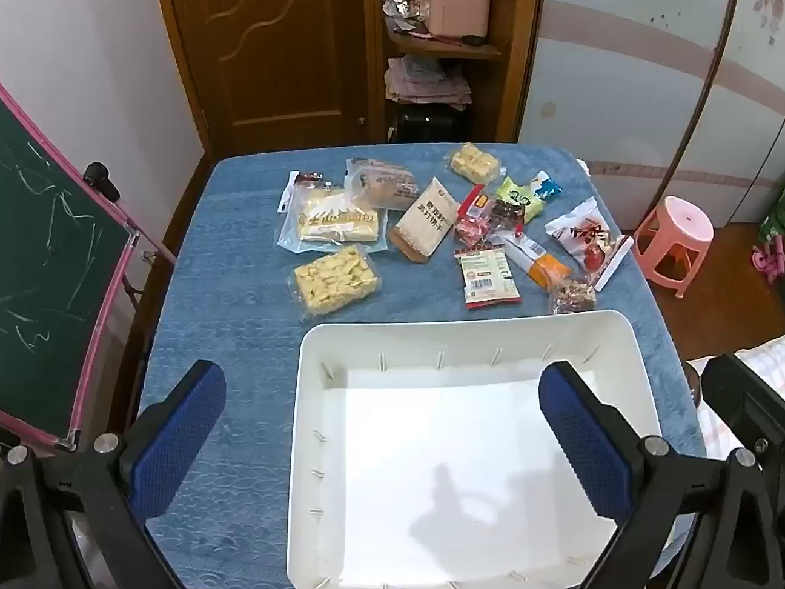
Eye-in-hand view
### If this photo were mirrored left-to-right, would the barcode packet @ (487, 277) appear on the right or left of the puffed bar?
left

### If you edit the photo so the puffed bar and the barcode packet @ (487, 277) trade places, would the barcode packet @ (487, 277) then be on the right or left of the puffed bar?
left

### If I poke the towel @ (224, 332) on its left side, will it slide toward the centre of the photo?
yes

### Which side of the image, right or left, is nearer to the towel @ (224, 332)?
left

